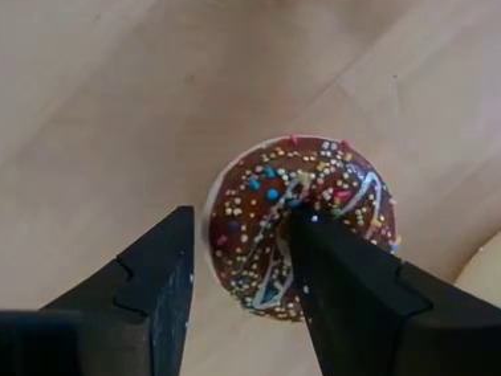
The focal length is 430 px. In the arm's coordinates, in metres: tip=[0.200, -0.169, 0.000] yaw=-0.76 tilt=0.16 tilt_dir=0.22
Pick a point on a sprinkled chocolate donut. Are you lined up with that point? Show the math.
Sprinkled chocolate donut: at (298, 170)
Going straight down, the gripper lands at: (229, 223)
Offset right in the image ~ 0.015 m
Offset up in the image ~ 0.016 m
Image right, in the arm's axes = (cos(yaw), sin(yaw)) = (cos(-0.76), sin(-0.76)) = (0.725, -0.689)
Image up, in the arm's axes = (-sin(yaw), cos(yaw)) = (0.689, 0.725)
Move = offset right * image right + offset up * image up = 0.015 * (0.725, -0.689) + 0.016 * (0.689, 0.725) = (0.022, 0.001) m
New position = tip + move = (0.200, -0.169) + (0.022, 0.001) = (0.222, -0.168) m
Length of the move = sqrt(0.022**2 + 0.001**2) = 0.022 m
Lined up (within 0.02 m)? 0.022 >= 0.02, so no
